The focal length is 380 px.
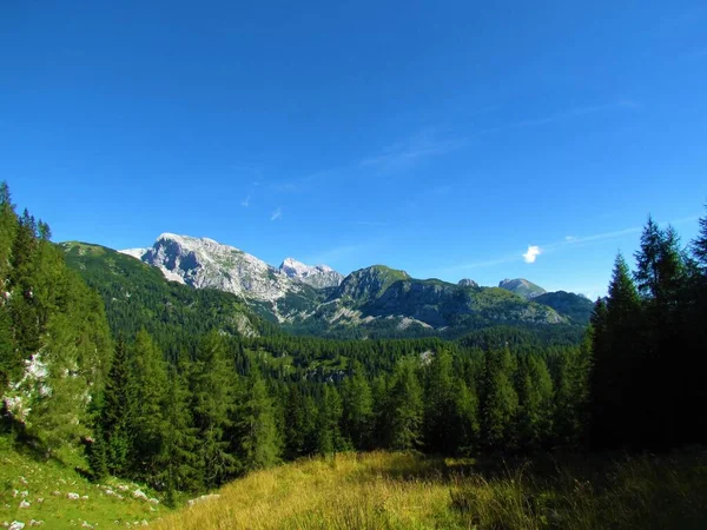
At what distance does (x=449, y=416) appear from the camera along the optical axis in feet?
192

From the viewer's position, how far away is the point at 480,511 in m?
6.41

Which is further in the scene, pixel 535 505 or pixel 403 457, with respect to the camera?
pixel 403 457

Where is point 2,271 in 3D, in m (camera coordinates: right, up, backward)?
(-40.40, -0.75, -43.88)

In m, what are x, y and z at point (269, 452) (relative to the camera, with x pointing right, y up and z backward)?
(-10.00, -22.31, -45.19)

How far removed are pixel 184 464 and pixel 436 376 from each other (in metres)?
41.4

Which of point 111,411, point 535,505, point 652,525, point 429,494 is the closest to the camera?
point 652,525

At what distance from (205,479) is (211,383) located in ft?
32.0

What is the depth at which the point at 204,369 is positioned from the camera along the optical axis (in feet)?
128

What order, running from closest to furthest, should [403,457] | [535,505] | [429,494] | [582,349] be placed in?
[535,505] → [429,494] → [403,457] → [582,349]

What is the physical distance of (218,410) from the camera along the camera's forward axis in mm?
38500

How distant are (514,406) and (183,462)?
147 feet

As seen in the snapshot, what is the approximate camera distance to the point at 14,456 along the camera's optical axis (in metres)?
27.8

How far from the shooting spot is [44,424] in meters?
30.6

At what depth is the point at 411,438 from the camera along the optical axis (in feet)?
188

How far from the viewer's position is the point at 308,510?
738cm

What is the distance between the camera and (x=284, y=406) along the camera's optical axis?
249 ft

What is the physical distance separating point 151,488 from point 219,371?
13547 millimetres

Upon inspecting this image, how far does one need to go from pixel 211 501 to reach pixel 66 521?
1709cm

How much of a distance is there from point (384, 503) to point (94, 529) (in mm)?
23277

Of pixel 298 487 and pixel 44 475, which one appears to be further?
pixel 44 475

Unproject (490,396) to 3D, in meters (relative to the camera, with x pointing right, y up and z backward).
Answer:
(20.30, -19.43, -56.31)

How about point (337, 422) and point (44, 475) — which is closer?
point (44, 475)
